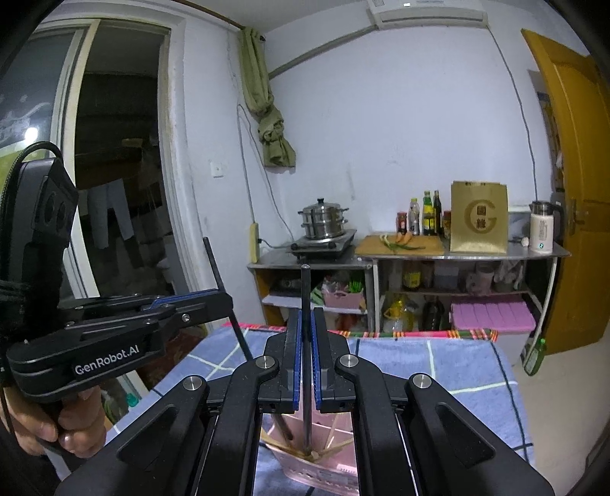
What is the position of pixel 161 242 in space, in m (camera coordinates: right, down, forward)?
(-1.935, -0.191, 2.789)

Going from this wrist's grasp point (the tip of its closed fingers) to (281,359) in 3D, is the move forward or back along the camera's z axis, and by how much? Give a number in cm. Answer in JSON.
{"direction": "back", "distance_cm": 4.8}

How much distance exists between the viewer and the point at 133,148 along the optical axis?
2167mm

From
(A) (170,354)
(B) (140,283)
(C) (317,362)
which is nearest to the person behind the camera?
(C) (317,362)

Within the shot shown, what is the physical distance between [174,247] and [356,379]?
6.338 ft

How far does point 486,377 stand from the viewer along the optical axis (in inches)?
12.05

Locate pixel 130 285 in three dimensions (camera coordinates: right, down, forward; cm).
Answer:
(-249.0, 41.5, 270.2)

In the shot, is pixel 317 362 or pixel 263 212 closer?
pixel 317 362

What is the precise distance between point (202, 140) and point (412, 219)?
4.276 feet

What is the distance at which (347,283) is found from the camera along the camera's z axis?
122.8 centimetres

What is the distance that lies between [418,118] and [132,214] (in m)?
3.117

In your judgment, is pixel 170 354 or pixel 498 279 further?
pixel 170 354

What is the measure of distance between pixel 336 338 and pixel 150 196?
3.258m

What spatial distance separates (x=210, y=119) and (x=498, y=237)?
159.4 centimetres

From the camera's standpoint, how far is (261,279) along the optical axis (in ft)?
4.852

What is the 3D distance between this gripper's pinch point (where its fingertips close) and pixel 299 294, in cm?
132.3

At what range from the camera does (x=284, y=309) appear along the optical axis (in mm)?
1618

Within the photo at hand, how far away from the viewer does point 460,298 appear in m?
1.214

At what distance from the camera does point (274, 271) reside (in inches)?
60.10

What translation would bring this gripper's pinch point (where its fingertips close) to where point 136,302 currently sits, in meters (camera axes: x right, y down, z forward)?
(-0.119, -0.004, 0.003)

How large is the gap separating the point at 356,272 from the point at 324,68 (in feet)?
4.643

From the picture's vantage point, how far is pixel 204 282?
1.195 meters

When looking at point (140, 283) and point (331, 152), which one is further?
point (140, 283)

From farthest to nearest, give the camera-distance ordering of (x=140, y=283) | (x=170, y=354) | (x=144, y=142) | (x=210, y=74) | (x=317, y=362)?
(x=140, y=283) → (x=144, y=142) → (x=170, y=354) → (x=210, y=74) → (x=317, y=362)

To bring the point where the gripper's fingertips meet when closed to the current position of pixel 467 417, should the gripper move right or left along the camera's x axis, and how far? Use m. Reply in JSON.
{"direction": "right", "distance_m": 0.047}

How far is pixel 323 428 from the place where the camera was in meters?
0.216

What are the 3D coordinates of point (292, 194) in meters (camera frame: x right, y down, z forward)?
(-0.084, -0.460, 1.692)
